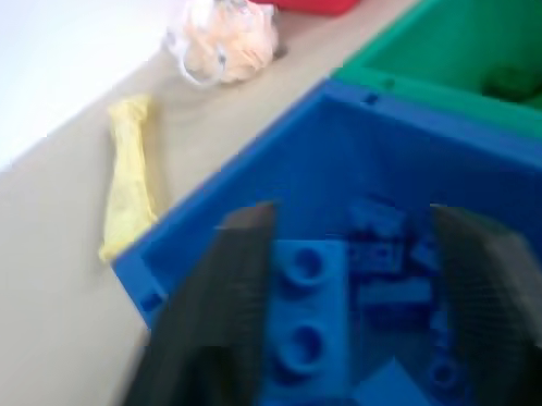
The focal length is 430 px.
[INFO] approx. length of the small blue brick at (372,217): 1 inch.
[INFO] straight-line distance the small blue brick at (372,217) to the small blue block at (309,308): 5 inches.
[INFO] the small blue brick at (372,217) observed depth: 8 inches.
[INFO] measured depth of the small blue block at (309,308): 4 inches.
